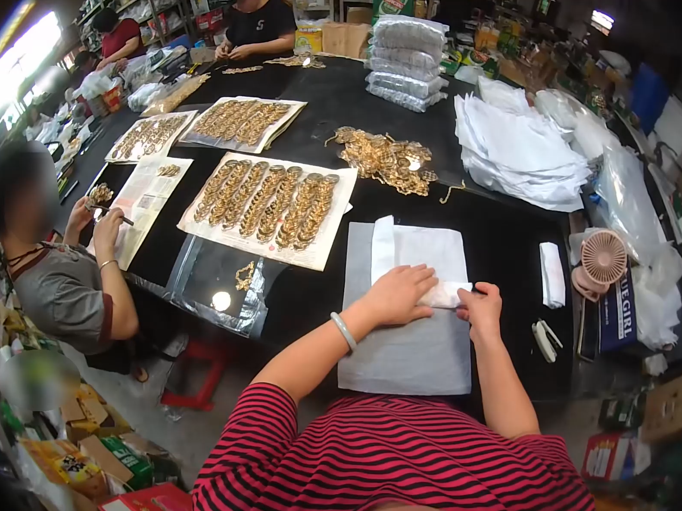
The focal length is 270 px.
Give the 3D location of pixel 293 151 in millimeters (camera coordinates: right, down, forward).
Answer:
(-131, -286, 684)

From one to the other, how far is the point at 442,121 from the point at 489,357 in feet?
2.531

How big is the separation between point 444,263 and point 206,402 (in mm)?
1136

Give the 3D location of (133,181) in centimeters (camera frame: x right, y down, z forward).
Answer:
(-69.8, -25.0, 66.2)

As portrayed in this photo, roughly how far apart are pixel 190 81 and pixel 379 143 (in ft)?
3.321

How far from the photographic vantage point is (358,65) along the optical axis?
0.903 metres

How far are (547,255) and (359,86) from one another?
0.827 meters

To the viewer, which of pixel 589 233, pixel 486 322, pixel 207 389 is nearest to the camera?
pixel 486 322

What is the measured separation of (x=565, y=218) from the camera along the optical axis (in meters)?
0.576

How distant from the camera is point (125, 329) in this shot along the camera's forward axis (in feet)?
1.353

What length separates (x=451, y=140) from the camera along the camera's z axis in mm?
727

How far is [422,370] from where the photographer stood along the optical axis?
0.426 m

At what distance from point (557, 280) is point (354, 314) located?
0.496 m

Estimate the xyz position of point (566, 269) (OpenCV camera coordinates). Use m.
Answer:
(0.610, 0.037, 0.523)

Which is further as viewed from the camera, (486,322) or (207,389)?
(207,389)

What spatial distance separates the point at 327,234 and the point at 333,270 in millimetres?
82

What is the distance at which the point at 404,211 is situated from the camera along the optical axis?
0.592m

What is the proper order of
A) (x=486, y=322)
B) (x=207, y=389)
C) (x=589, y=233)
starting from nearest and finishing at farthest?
(x=486, y=322) → (x=589, y=233) → (x=207, y=389)

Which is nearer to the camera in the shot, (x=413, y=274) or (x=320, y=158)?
(x=413, y=274)

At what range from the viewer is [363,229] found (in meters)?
0.563

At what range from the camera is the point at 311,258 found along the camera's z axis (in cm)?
52.6

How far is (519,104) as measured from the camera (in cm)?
77.3
